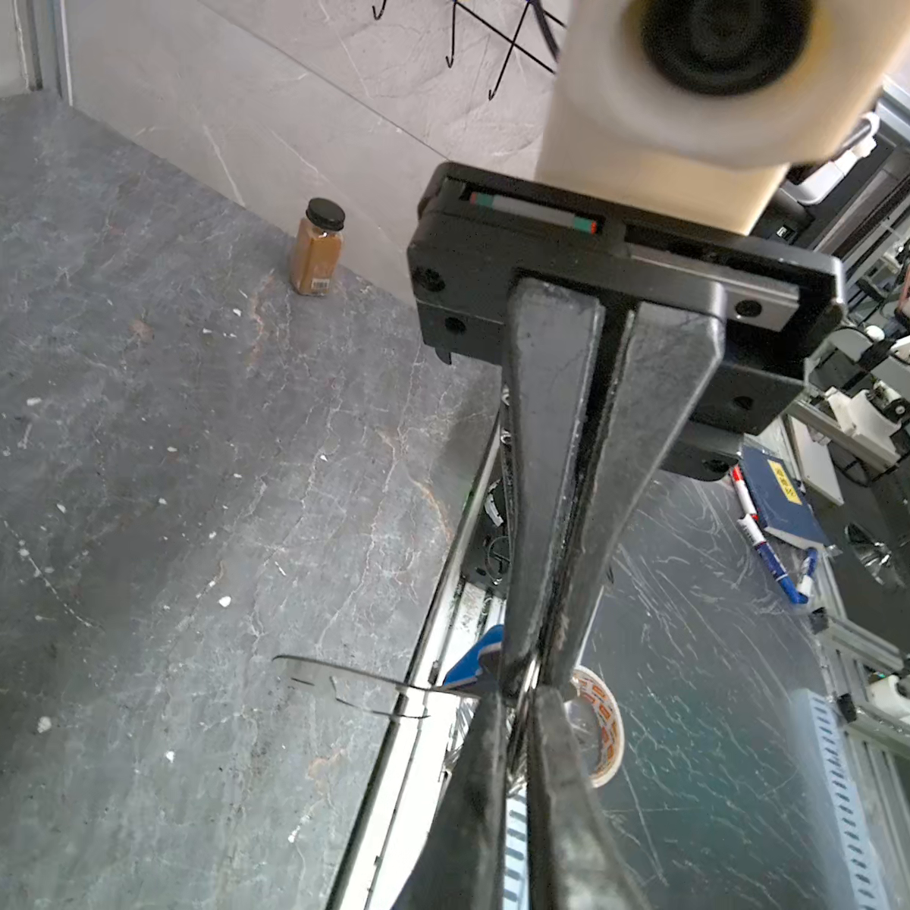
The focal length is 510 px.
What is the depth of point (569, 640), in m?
0.10
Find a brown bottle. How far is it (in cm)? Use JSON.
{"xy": [318, 235], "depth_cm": 59.9}
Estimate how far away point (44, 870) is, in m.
0.27
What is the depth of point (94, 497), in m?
0.39
